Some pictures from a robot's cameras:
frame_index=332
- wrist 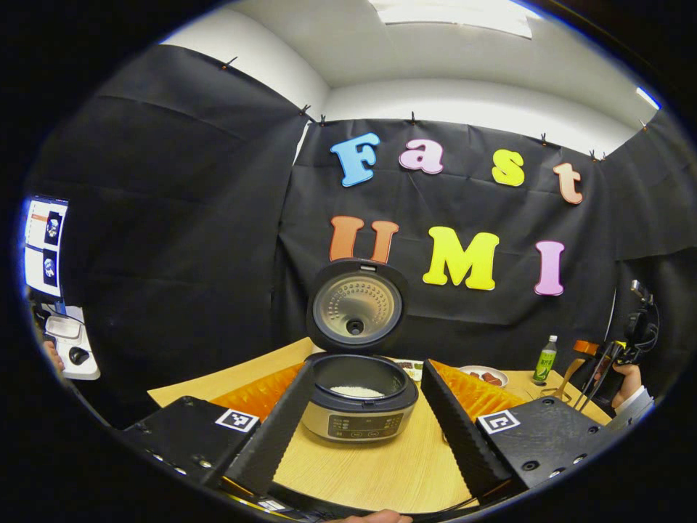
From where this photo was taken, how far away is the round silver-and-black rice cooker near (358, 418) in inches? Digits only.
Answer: 12.3
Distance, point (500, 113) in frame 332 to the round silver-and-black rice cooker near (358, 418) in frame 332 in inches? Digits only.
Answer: 71.4
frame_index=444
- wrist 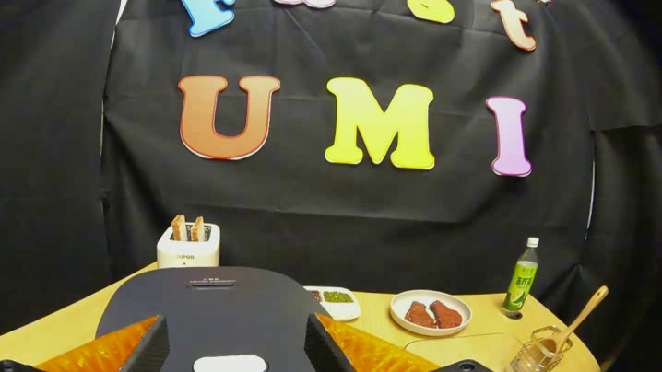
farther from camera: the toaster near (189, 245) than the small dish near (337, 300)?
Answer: No
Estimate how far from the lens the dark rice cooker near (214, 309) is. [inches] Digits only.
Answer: 9.7
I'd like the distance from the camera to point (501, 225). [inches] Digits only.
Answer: 36.8
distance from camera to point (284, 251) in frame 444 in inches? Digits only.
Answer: 35.4
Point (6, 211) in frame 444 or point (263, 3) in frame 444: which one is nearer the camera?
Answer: point (6, 211) in frame 444
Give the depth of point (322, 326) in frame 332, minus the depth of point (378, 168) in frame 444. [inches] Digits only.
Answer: -16.6
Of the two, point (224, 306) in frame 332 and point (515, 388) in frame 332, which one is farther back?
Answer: point (224, 306) in frame 332
